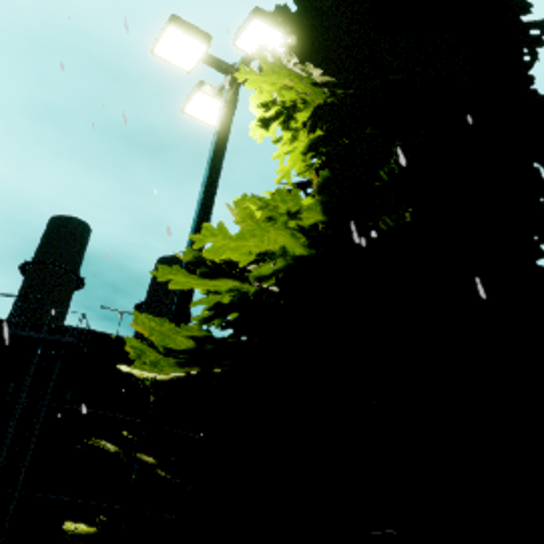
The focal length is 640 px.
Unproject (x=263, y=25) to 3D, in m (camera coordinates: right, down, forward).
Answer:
(-0.08, -3.42, 8.66)

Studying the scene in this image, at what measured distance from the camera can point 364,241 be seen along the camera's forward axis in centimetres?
542

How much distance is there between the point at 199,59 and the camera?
939 cm

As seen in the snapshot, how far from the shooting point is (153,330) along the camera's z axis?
625 centimetres

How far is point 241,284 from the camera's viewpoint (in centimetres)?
582

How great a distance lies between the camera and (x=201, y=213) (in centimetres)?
838

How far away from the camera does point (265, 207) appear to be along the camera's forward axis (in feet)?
17.5

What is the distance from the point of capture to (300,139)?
8593mm

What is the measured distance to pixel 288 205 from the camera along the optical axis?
5.30 metres

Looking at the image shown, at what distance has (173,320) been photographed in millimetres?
7671
